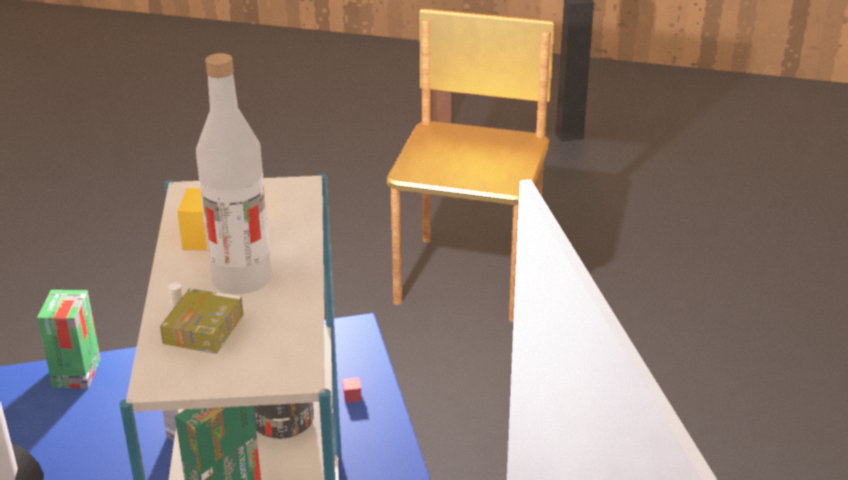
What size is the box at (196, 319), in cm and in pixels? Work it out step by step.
Real size ≈ 7.8 cm
Opposite edges: (169, 315), (235, 326)
Size in pixels = √((235 - 169)² + (326 - 315)²) = 67 px
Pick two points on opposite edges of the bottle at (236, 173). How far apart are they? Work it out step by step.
Real size ≈ 7.4 cm
Opposite edges: (199, 176), (262, 171)
Size in pixels = √((262 - 199)² + (176 - 171)²) = 63 px
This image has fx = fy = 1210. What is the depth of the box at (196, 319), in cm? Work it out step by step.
Depth = focal length · real size / size in pixels = 1210 · 7.8 / 67 = 140.9 cm
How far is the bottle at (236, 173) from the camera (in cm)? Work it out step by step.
Depth = focal length · real size / size in pixels = 1210 · 7.4 / 63 = 142.1 cm
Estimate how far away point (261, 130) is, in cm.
491.6
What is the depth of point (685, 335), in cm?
376.0
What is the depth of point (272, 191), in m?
1.719
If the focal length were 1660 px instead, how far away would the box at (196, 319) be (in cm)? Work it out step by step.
Depth = focal length · real size / size in pixels = 1660 · 7.8 / 67 = 193.3 cm
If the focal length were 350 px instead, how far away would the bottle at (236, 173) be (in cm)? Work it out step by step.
Depth = focal length · real size / size in pixels = 350 · 7.4 / 63 = 41.1 cm
